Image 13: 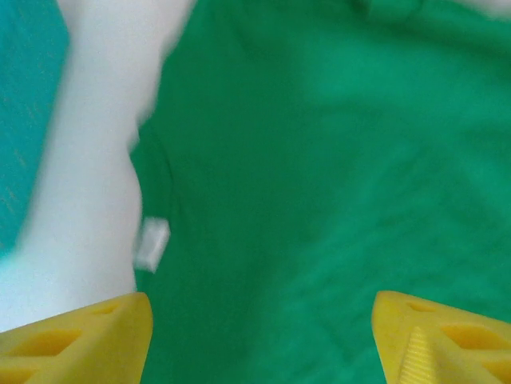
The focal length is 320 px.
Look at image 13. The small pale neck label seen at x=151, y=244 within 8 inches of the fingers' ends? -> yes
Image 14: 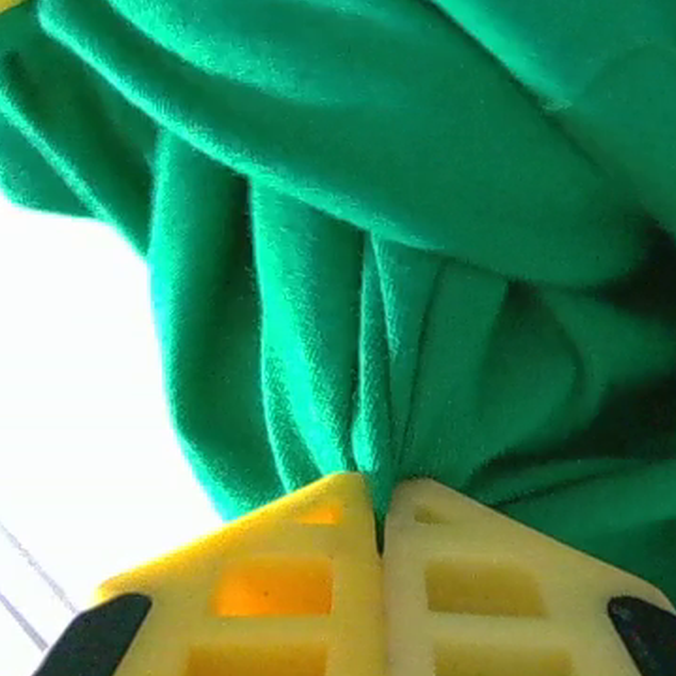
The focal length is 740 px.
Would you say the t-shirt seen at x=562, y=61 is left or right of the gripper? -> right
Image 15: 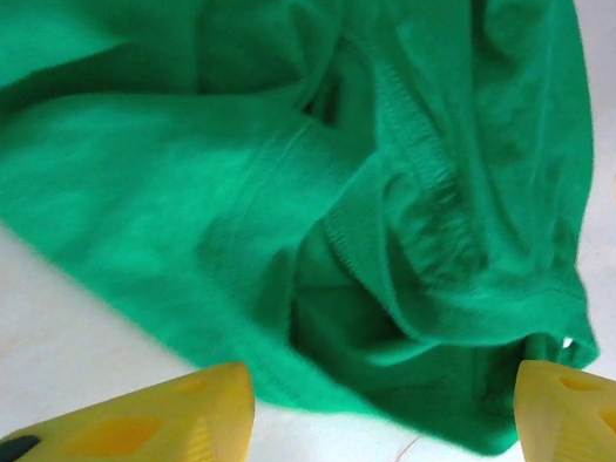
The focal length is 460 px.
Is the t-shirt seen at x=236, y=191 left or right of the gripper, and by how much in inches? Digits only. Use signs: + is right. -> -1.6
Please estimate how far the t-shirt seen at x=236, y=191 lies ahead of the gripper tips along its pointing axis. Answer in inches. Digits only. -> 1.9
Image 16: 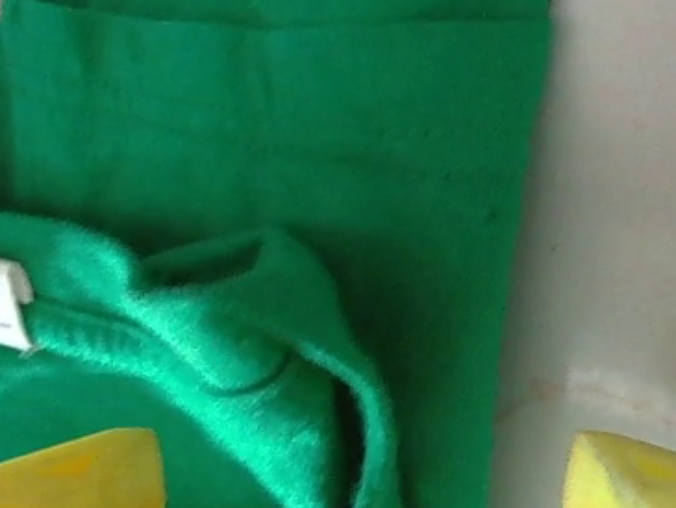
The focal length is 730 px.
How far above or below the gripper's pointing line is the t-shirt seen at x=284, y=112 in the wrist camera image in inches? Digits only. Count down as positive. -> -1.3
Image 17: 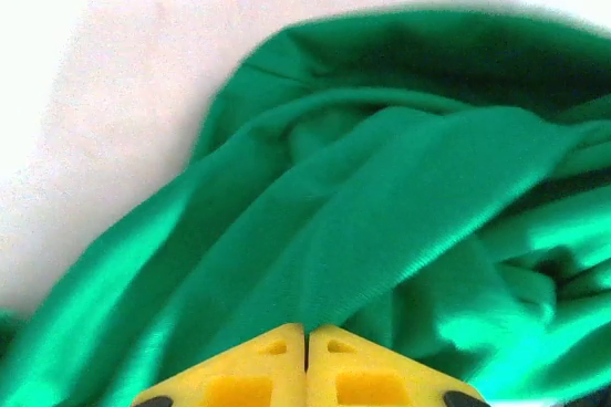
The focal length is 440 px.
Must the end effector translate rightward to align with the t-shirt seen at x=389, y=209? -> yes
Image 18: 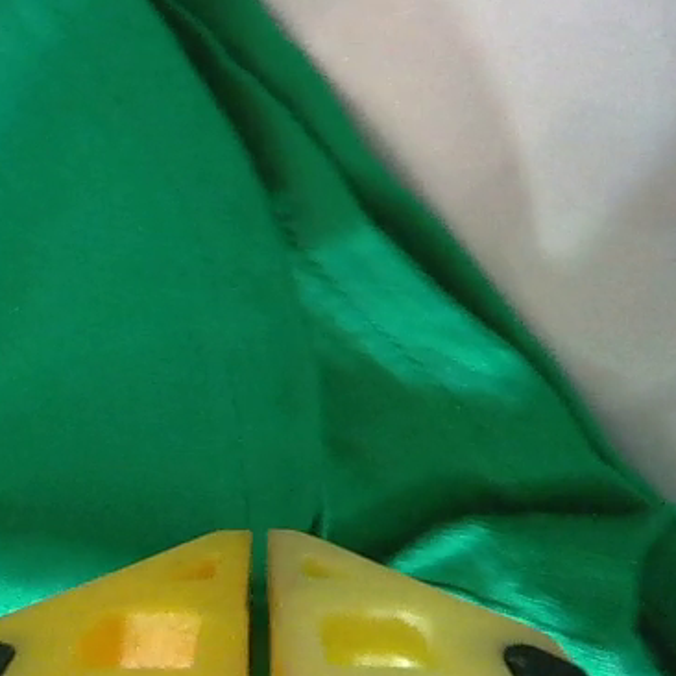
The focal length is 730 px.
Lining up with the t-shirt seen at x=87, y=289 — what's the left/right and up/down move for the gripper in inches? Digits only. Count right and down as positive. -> [-1.3, -0.6]
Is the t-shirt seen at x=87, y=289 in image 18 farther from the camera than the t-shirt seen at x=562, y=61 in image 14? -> yes
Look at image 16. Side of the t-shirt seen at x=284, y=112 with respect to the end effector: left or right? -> left
